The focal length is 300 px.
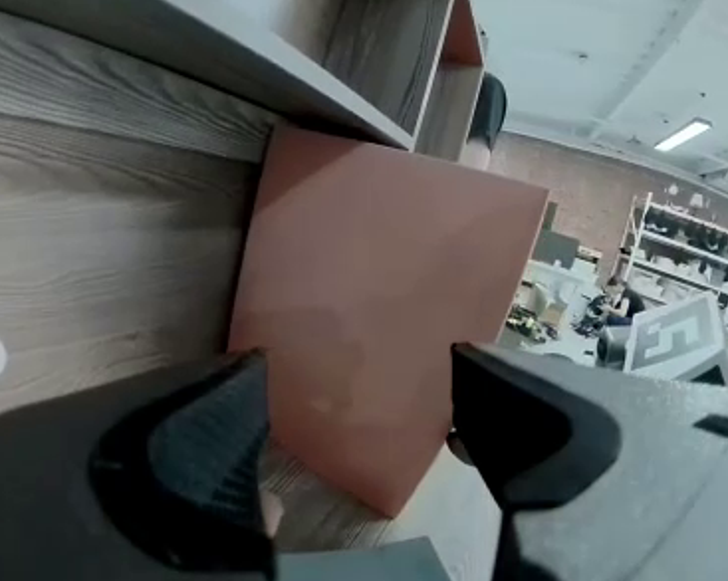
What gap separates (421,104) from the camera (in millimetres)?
242

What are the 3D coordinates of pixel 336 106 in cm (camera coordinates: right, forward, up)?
(-1.6, 15.1, 10.7)

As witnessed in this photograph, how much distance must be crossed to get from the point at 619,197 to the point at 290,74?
5423 millimetres

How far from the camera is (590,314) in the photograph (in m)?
3.283

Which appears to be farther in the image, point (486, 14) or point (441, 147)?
point (486, 14)

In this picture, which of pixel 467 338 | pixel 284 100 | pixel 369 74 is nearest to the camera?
pixel 284 100

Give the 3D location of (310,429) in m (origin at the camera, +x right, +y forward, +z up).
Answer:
(-0.052, 0.301, -0.140)

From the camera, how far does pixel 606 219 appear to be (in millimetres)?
3801

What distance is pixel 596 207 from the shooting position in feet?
12.558

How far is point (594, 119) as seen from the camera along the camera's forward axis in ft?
9.844

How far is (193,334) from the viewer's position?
11.99 inches

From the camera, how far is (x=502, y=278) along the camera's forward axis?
192mm

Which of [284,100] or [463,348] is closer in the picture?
[463,348]

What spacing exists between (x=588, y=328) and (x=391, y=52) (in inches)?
153.48

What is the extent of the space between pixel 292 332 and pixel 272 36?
240 millimetres

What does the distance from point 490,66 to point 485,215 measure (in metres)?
3.935

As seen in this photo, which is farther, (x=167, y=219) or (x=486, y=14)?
(x=486, y=14)

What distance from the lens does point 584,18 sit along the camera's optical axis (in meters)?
1.468

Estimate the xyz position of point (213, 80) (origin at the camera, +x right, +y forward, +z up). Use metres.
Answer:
(-0.102, 0.151, 0.133)

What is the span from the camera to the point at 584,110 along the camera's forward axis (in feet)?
9.574

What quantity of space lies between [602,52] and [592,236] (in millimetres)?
2850

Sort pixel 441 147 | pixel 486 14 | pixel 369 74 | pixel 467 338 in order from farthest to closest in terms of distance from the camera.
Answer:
pixel 486 14 > pixel 441 147 > pixel 369 74 > pixel 467 338

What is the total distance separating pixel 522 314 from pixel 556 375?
224.0 cm
